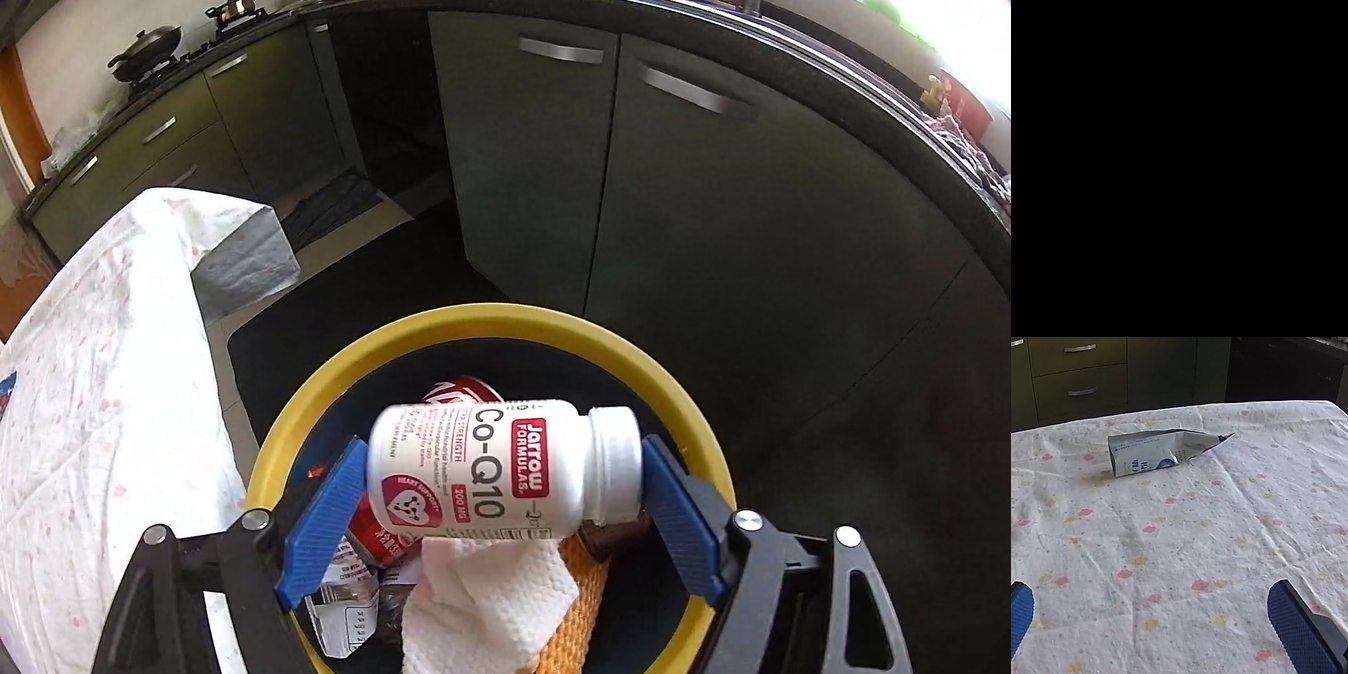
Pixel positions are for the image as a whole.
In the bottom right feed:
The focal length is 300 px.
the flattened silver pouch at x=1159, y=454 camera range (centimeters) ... 28.1
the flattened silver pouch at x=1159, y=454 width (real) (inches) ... 1.4
